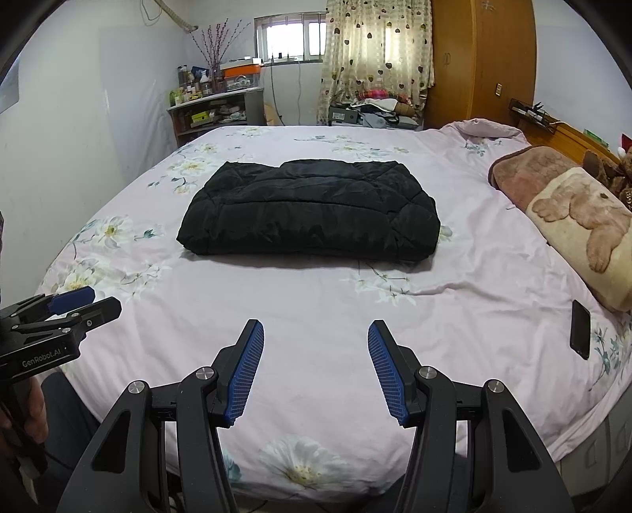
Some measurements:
In this image, pixel (x=320, y=211) is behind pixel (x=360, y=345) by roughly 8.4 cm.
Between pixel (x=371, y=447) and pixel (x=454, y=170), the one that lies farther from the camera is pixel (x=454, y=170).
In camera coordinates, pixel (x=202, y=387) has a depth of 6.6 cm.
The Euclidean distance from pixel (x=320, y=211) to pixel (x=456, y=311) measures 27.7 cm.
The vector from pixel (x=454, y=170) to pixel (x=202, y=387) has a length of 96.5 cm.
